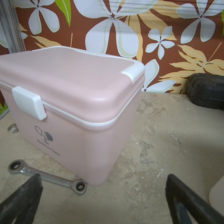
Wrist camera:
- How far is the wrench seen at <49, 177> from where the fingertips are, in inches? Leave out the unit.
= 6.0
